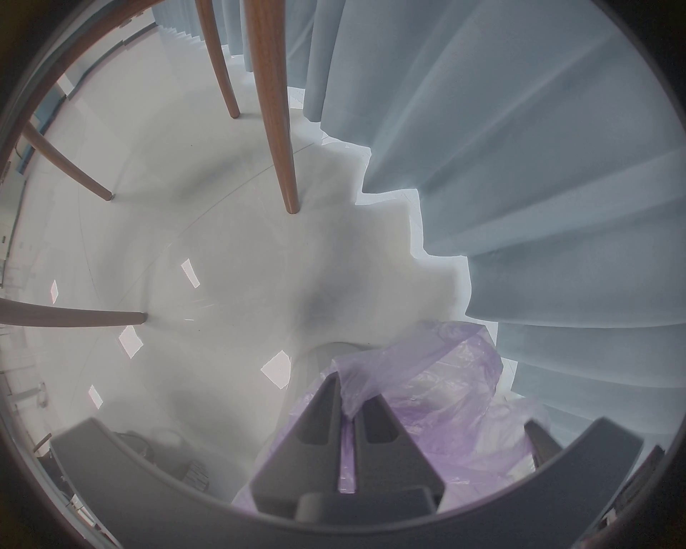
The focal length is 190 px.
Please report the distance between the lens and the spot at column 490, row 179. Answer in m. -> Roughly 0.21 metres.
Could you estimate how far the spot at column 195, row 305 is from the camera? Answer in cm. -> Roughly 30 centimetres.
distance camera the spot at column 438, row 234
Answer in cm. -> Roughly 35 centimetres.
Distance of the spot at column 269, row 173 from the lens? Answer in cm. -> Roughly 36 centimetres.
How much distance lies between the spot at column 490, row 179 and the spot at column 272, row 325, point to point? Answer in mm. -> Roughly 447 millimetres.
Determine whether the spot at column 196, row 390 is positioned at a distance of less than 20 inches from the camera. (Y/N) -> Y.
